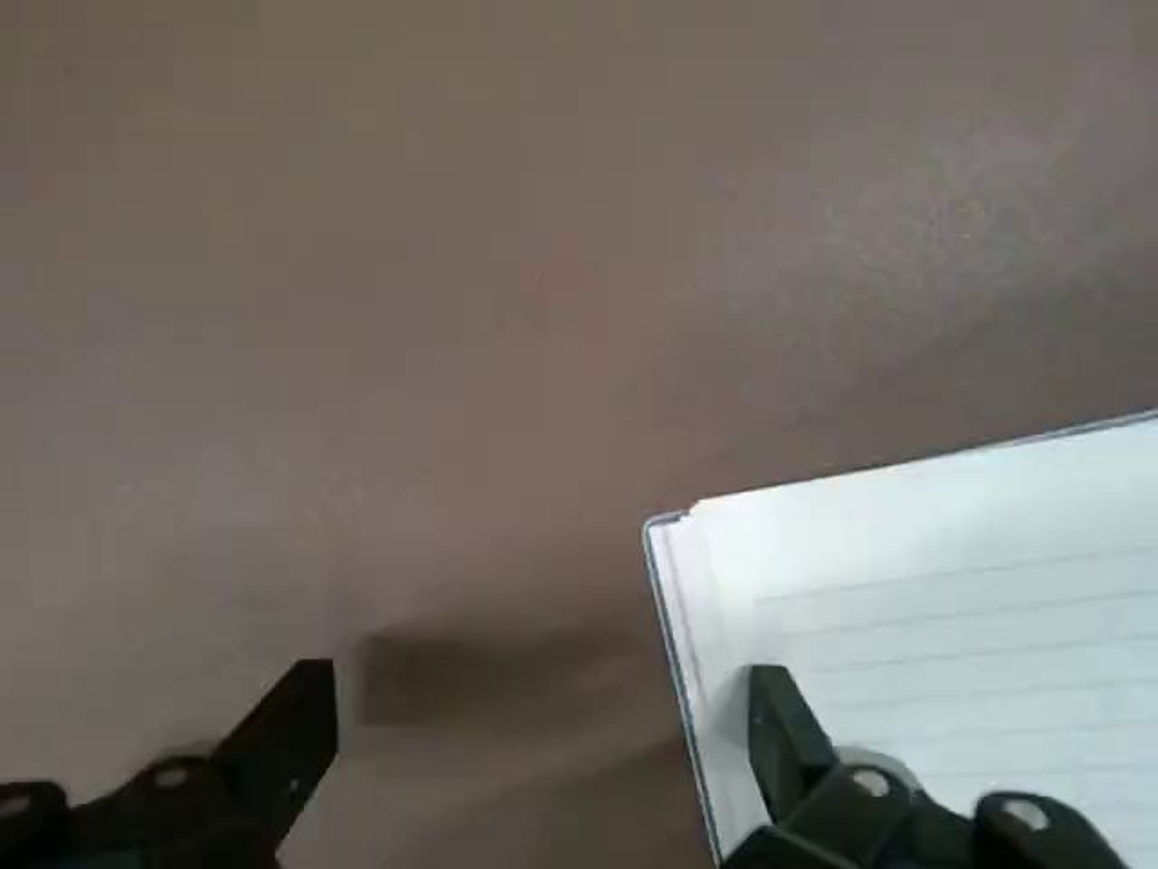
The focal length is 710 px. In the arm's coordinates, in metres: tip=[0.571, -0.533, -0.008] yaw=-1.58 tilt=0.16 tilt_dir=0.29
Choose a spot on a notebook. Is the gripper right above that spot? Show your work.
Notebook: pixel (954, 605)
Where the gripper would land: (545, 672)
Error right in the image ≈ 0.084 m
Error up in the image ≈ 0.018 m
Image right, in the arm's axes = (cos(yaw), sin(yaw)) = (cos(-1.58), sin(-1.58)) = (-0.009, -1.000)
Image up, in the arm's axes = (-sin(yaw), cos(yaw)) = (1.000, -0.009)
Move = error right × image right + error up × image up = 0.084 × (-0.009, -1.000) + 0.018 × (1.000, -0.009) = (0.017, -0.084) m
Target = tip + move = (0.571, -0.533) + (0.017, -0.084) = (0.588, -0.617) m
Distance to move = √(0.017² + (-0.084)²) = 0.086 m
Lined up (within 0.02 m)? 0.086 ≥ 0.02, so no
